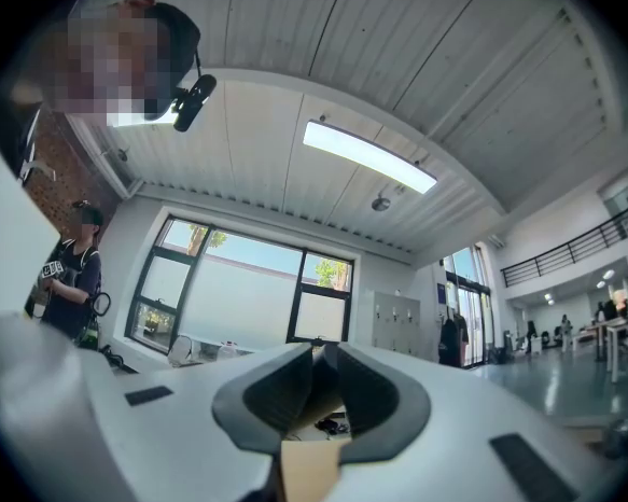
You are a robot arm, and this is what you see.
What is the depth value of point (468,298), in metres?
3.202 metres
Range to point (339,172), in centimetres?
174.0 centimetres
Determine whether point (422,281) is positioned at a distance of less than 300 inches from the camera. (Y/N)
Y
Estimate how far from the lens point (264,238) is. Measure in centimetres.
274.8 centimetres
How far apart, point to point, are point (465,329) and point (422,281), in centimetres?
124.4 centimetres
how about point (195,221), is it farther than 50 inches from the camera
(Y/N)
Y
